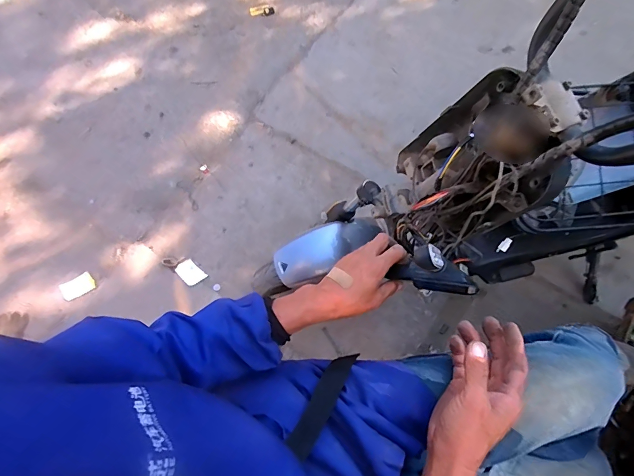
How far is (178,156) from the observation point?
4.492 ft

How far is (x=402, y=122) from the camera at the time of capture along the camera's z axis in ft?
4.418

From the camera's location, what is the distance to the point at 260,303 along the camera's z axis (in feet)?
1.565

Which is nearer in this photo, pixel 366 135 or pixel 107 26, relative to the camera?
pixel 366 135

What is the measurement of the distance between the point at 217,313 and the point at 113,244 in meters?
0.941

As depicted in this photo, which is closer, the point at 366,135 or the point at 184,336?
the point at 184,336

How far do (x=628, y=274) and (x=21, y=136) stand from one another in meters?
2.103

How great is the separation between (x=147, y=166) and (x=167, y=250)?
1.154 ft

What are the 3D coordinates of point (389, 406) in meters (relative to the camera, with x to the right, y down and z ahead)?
(0.088, 0.204, 0.439)

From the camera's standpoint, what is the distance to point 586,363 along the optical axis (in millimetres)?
436

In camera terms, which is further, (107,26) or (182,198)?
(107,26)

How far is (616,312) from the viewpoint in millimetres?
1035

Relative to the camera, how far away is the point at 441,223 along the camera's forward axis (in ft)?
1.937

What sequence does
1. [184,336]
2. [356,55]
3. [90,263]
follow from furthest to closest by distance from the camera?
[356,55] > [90,263] > [184,336]

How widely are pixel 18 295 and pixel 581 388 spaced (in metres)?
1.416

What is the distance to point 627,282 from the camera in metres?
1.059

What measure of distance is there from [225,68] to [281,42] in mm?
263

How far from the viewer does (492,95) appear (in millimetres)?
507

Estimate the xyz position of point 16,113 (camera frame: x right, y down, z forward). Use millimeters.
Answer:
(-1148, -475, 1437)

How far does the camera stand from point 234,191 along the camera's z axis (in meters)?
1.309

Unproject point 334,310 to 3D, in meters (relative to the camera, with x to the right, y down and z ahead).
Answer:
(0.024, 0.099, 0.496)

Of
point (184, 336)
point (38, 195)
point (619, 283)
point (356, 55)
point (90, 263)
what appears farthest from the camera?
point (356, 55)

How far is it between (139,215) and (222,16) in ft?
3.251
